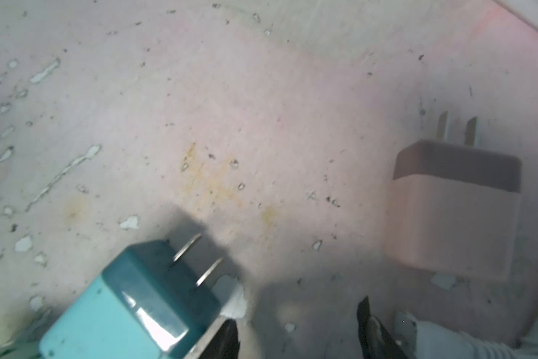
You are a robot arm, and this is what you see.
Reaching the white plug near (469, 355) means the fingers travel 70 mm right, 12 mm down and 2 mm back.
The separation between the fingertips and the pinkish-tan plug near (455, 211) measures 73 mm.
